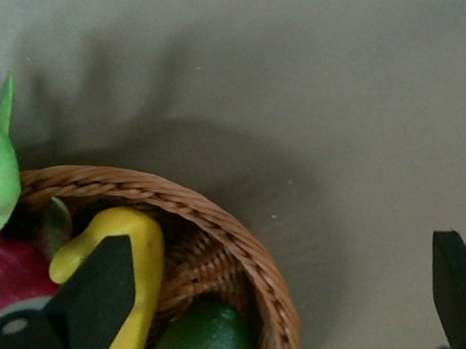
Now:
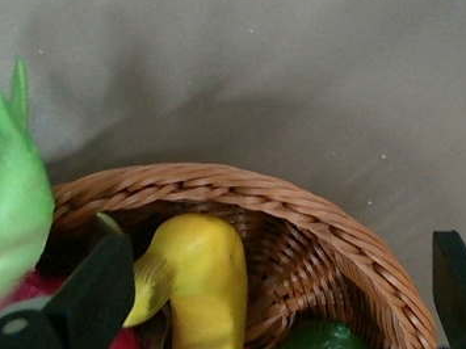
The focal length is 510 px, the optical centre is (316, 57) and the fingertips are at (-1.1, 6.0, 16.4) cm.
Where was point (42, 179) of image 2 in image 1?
[15, 172]
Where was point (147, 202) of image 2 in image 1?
[92, 194]
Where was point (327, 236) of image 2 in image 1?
[224, 240]
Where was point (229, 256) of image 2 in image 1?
[147, 244]
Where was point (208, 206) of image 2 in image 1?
[138, 203]
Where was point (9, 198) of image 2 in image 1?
out of view
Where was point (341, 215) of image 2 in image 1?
[238, 226]
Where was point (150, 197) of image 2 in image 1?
[94, 190]
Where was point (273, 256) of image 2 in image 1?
[189, 247]
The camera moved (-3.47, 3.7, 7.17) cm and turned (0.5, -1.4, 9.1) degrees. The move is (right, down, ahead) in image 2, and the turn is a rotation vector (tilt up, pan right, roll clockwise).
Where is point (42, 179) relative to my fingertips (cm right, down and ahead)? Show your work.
In image 1: (15, 172)
Lens distortion: small
Without the rotation = (15, 172) rotated by (-0.5, 1.4, -9.1) degrees = (53, 220)
Disparity in y = 220 - 179 = 41 px
Pixels from centre = 220 - 57 = 163 px
Depth = (focal length * move down - pixels from centre * move ahead) / disparity = (510 * 3.7 - 163 * 7.17) / 41 = (1887 - 1168.71) / 41 = 718.29 / 41 = 17.5 cm
Right of the camera ≈ -9.5 cm
Down from the camera ≈ 4.3 cm
Offset = (right, down, depth) - fingertips = (-9.5, 4.3, 17.5) - (-1.1, 6.0, 16.4) = (-8.4, -1.7, 1.1) cm
Would closing now pinch that exact spot? no
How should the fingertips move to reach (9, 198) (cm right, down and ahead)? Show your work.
In image 1: out of view, so can't triangulate
Depth by eye ≈ 16.8 cm
Right of the camera = (x - centre x) * depth / focal length = (9 - 316) * 16.8 / 510 = -10.1 cm
Down from the camera = (y - centre y) * depth / focal length = (198 - 57) * 16.8 / 510 = 4.6 cm
Offset = (right, down, depth) - fingertips = (-10.1, 4.6, 16.8) - (-1.1, 6.0, 16.4) = (-9.0, -1.4, 0.4) cm
Would closing now pinch that exact spot? no
